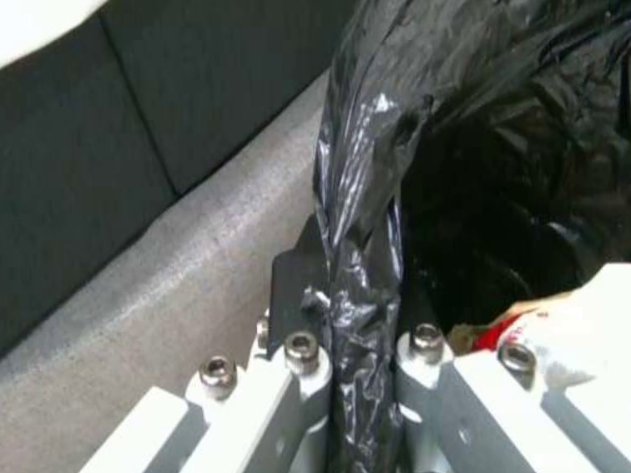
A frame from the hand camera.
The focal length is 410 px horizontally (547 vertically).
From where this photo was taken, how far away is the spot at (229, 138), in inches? 9
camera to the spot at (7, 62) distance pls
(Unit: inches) 6
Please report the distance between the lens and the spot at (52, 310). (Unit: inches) 8
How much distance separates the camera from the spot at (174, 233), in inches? 9
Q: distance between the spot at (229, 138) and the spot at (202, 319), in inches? 4
